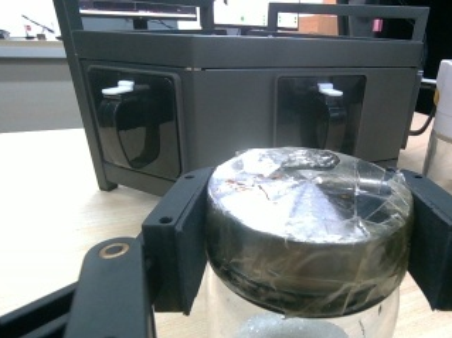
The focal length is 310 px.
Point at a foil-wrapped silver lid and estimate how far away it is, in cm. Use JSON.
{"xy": [309, 219], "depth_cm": 7.2}
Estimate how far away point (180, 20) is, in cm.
180.8
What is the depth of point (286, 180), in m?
0.088
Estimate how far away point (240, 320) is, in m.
0.075
